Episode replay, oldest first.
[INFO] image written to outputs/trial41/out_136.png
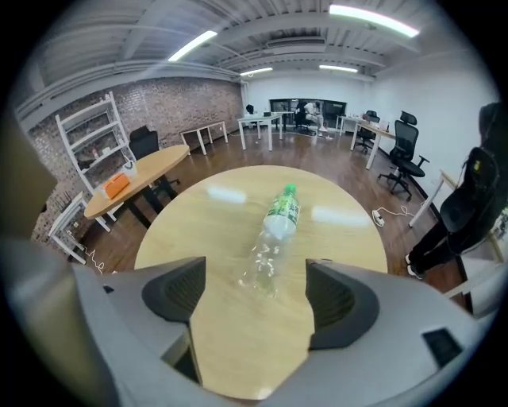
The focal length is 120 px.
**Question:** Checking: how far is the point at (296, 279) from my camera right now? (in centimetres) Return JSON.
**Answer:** {"result_cm": 16.3}

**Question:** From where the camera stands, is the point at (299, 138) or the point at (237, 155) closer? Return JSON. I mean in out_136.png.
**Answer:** {"result": "point at (237, 155)"}

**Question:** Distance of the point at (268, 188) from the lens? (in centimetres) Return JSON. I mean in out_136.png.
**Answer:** {"result_cm": 35.1}

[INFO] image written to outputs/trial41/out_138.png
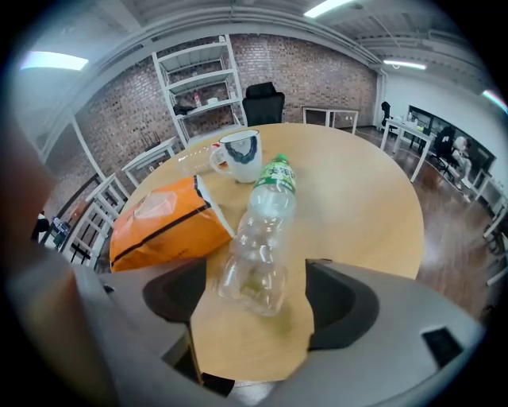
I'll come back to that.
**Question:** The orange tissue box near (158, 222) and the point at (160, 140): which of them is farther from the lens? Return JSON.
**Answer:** {"result": "point at (160, 140)"}

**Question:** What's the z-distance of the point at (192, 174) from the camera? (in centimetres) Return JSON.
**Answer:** {"result_cm": 33.5}

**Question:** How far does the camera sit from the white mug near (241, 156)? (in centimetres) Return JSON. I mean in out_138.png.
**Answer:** {"result_cm": 19.6}

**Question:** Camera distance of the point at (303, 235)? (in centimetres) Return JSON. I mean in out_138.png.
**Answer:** {"result_cm": 14.4}

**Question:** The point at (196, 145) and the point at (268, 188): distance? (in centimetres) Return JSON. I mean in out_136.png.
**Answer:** {"result_cm": 411.5}

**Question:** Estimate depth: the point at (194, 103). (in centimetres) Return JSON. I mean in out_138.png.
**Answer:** {"result_cm": 164.4}

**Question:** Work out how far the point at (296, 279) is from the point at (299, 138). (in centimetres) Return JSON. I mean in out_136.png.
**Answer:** {"result_cm": 398.1}

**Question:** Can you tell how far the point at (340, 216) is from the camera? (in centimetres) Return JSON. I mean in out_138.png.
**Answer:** {"result_cm": 15.1}

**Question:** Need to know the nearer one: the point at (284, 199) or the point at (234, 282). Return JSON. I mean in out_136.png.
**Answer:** {"result": "point at (234, 282)"}

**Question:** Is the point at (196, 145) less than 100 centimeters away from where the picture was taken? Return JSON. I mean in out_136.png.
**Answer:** {"result": false}

